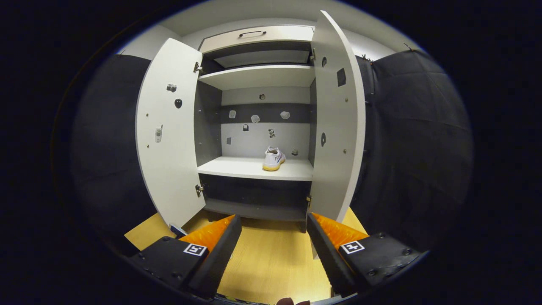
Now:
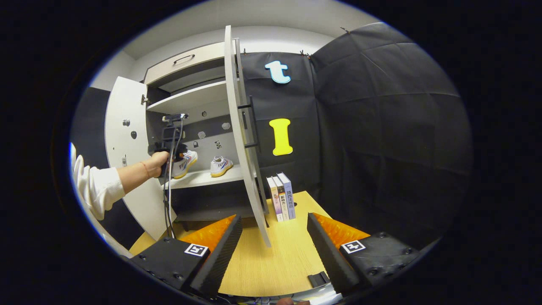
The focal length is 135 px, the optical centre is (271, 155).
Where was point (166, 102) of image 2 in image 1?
[223, 75]
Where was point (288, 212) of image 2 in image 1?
hidden
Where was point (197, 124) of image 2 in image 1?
[251, 106]
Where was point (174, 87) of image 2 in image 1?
[231, 62]
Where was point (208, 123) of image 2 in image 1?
[265, 108]
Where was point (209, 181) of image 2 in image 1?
[258, 175]
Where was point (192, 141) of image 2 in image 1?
[242, 123]
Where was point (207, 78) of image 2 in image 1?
[271, 60]
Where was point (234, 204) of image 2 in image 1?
[275, 203]
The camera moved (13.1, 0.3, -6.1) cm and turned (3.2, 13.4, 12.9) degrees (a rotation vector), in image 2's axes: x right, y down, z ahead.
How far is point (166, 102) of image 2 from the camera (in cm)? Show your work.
Match in image 1: (223, 75)
Lens distortion: too large to triangulate
Depth by eye ≈ 42.2 cm
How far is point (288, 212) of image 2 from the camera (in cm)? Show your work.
Match in image 1: hidden, so can't triangulate
Depth by eye ≈ 59.9 cm
